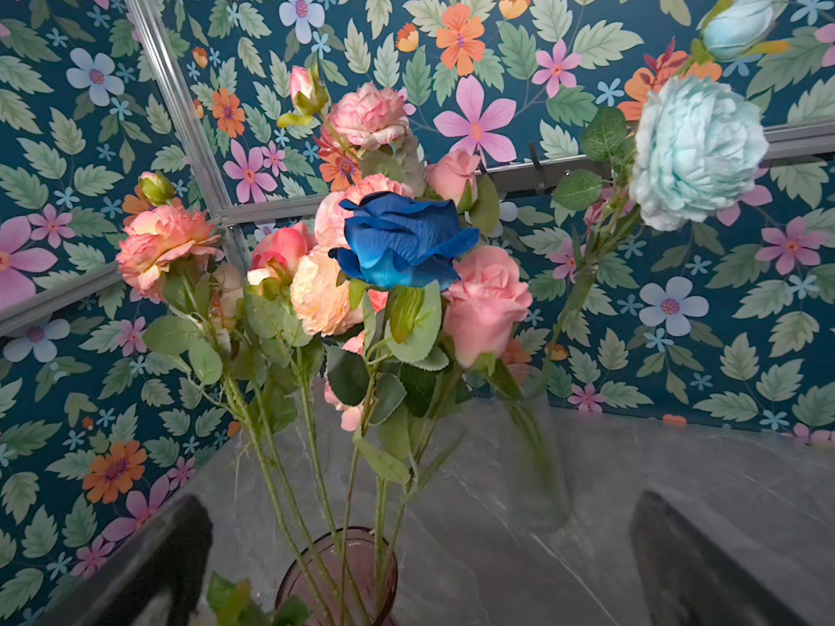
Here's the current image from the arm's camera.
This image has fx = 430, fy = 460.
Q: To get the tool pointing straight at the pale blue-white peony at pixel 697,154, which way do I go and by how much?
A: right 14.8cm and up 4.1cm
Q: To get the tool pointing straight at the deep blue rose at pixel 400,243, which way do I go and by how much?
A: left 0.4cm and up 1.5cm
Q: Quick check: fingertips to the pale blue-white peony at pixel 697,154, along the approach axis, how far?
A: 16.2cm
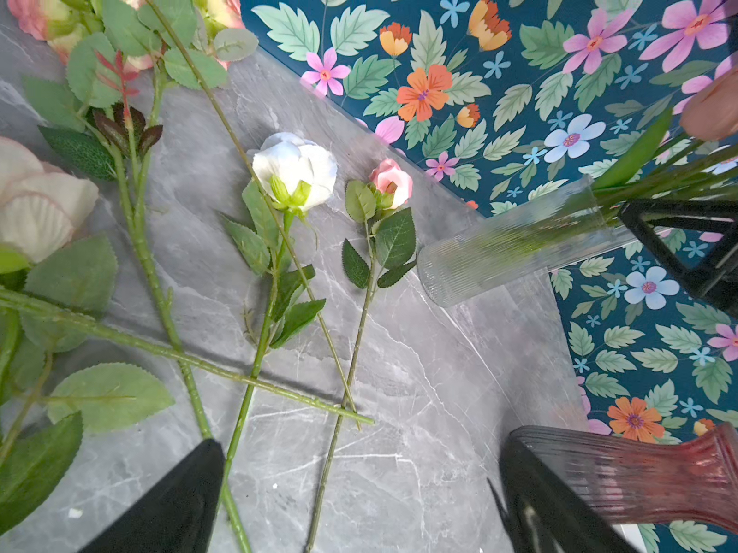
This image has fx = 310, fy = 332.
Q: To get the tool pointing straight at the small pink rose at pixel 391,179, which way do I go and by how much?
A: right 3.0cm and up 2.1cm
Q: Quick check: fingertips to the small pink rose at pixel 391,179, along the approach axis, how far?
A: 31.8cm
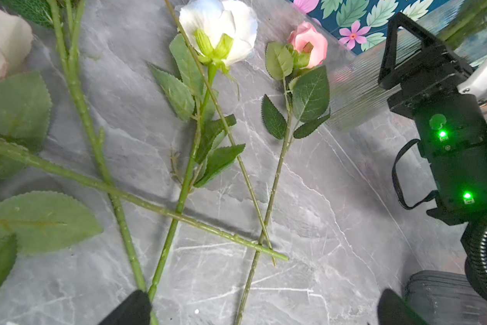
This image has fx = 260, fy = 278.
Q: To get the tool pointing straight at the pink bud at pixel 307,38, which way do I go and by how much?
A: right 5.0cm and up 6.4cm
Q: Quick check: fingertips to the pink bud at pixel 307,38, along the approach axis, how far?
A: 29.9cm
